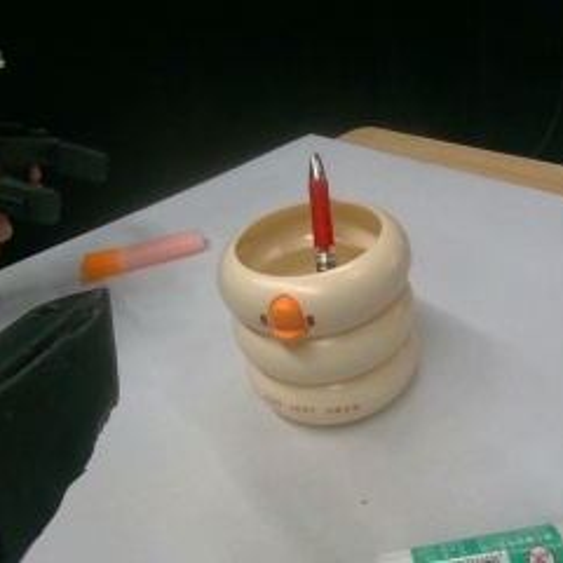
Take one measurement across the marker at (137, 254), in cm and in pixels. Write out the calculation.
Physical size ≈ 11.3 cm
Endpoints: (81, 270), (201, 237)
Size in the image = √((201 - 81)² + (270 - 237)²) = 124 px
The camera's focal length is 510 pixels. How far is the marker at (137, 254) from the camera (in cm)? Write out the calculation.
Distance = focal length · physical size / size in the image = 510 · 11.3 / 124 = 46.5 cm
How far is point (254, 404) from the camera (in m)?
0.310
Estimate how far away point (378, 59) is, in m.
1.461
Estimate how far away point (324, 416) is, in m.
0.270
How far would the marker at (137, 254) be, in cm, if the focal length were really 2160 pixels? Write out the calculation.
Distance = focal length · physical size / size in the image = 2160 · 11.3 / 124 = 196.8 cm
